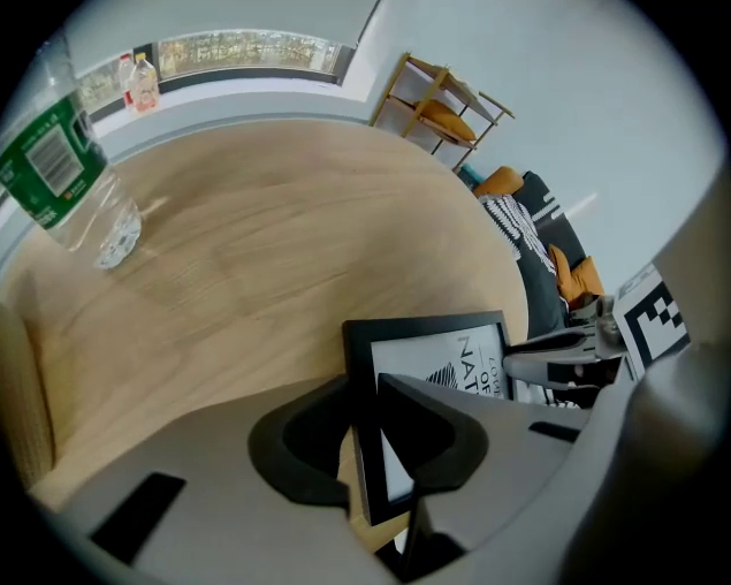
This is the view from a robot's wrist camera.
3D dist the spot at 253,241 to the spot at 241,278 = 0.03m
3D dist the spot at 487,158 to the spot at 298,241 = 1.90m
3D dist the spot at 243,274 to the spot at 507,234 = 1.15m
